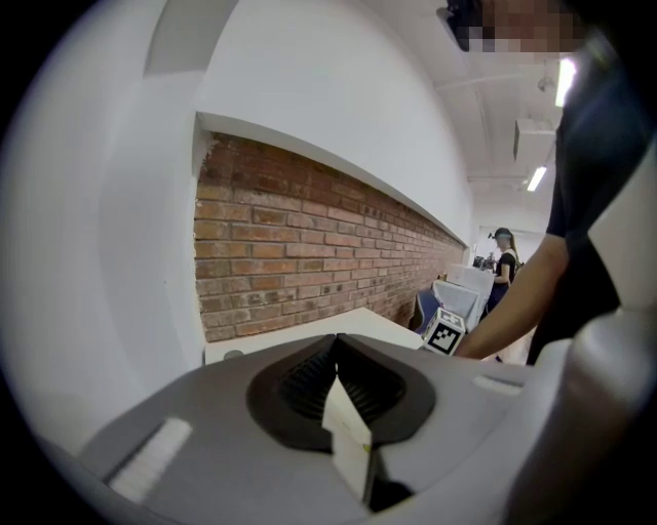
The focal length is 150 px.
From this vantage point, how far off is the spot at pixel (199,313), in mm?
Around 408 mm.

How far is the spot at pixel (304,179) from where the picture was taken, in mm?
About 547 mm from the camera.

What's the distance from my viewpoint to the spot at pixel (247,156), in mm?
Its depth is about 409 mm.

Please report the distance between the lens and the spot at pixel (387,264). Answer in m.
That's 1.007 m.

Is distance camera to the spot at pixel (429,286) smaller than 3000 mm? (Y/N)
Y

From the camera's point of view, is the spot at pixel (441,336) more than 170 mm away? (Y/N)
Y

